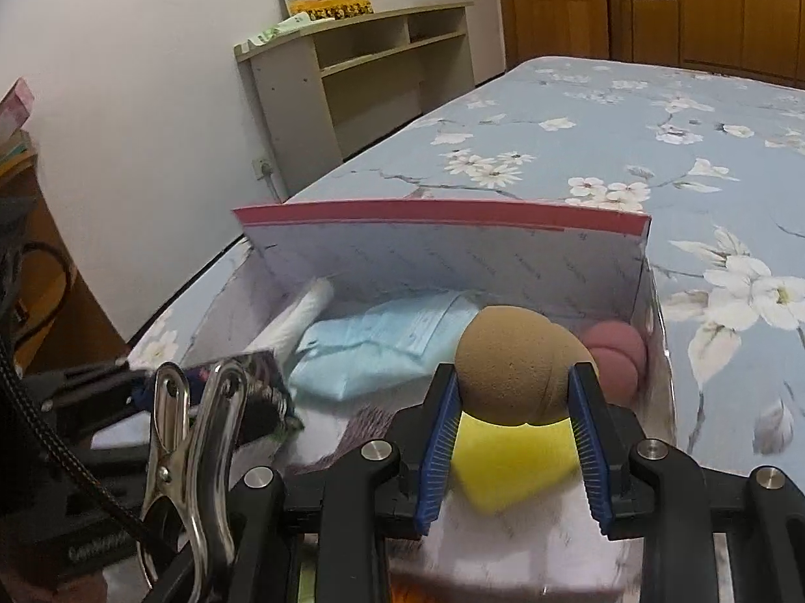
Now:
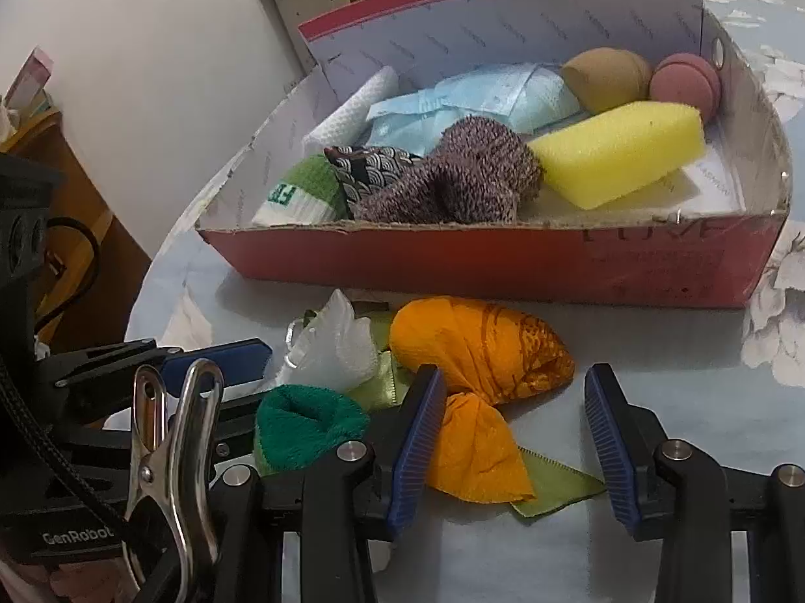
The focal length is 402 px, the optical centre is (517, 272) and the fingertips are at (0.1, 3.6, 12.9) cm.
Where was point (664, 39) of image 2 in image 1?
[598, 284]
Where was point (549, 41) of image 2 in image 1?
[477, 274]
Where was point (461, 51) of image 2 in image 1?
[392, 267]
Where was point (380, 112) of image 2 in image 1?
[311, 342]
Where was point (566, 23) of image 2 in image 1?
[494, 261]
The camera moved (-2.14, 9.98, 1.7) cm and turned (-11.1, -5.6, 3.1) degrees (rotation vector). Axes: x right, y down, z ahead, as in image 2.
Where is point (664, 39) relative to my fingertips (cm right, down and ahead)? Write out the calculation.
Same point in image 1: (598, 284)
Lens distortion: too large to triangulate
Depth ≈ 19.8 cm
Right of the camera ≈ 8.7 cm
Down from the camera ≈ -13.8 cm
From the fingertips = (right, down, depth) - fingertips = (8.7, -13.8, 19.8) - (0.1, 3.6, 12.9) = (8.6, -17.4, 6.9) cm
If I closed now, would that point be between the fingertips? no
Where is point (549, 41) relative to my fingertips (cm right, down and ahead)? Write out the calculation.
Same point in image 1: (477, 274)
Lens distortion: too large to triangulate
Depth ≈ 21.9 cm
Right of the camera ≈ 2.0 cm
Down from the camera ≈ -14.3 cm
From the fingertips = (right, down, depth) - fingertips = (2.0, -14.3, 21.9) - (0.1, 3.6, 12.9) = (1.9, -17.9, 9.0) cm
If I closed now, would that point be between the fingertips? no
